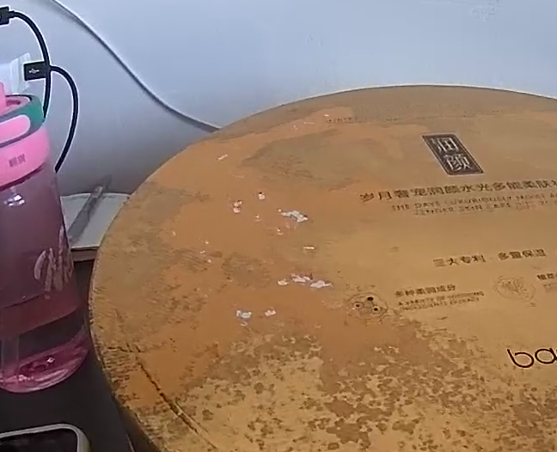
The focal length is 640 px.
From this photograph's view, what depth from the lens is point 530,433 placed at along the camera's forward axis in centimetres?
18.0

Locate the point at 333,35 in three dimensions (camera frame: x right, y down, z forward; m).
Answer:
(0.044, -0.177, 0.569)

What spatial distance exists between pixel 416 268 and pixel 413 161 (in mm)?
95

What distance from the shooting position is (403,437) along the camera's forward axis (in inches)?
7.15

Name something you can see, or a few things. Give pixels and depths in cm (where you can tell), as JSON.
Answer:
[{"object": "large gold gift box", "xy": [457, 349], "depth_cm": 21.3}, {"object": "pink water bottle", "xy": [6, 246]}, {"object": "dark counter", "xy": [36, 418], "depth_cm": 33.4}]

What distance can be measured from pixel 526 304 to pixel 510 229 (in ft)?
0.18

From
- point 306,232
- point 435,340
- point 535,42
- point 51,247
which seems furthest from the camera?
point 535,42

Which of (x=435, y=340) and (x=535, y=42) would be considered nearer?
(x=435, y=340)

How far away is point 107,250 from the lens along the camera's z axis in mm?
275

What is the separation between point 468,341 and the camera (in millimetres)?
216

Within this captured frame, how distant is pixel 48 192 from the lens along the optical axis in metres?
0.34

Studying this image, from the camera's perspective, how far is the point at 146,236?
0.922 feet

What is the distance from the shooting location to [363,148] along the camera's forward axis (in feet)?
1.14

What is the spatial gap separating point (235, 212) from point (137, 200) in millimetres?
52

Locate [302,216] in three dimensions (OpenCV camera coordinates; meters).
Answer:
(0.011, -0.004, 0.289)

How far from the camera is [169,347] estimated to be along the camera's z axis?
0.22 meters

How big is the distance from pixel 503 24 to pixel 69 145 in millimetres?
420

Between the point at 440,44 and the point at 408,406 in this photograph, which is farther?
the point at 440,44
